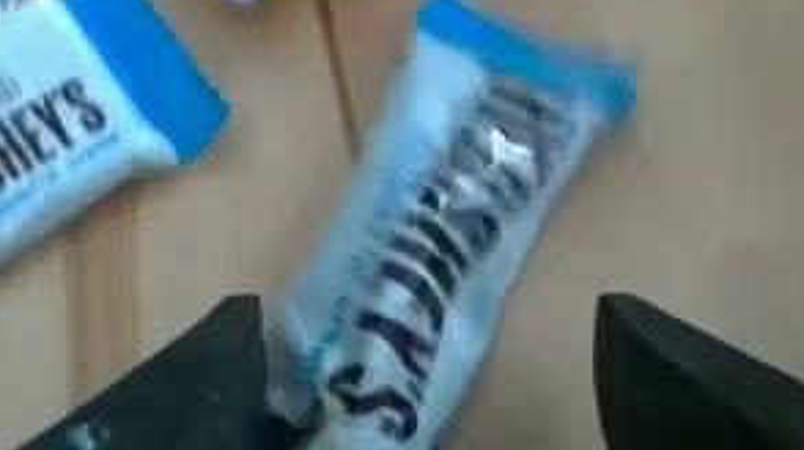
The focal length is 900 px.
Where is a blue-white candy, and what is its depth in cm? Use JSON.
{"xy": [454, 240], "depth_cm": 11.1}
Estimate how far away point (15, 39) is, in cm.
12.7
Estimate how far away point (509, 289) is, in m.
0.121
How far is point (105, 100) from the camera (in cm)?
12.6
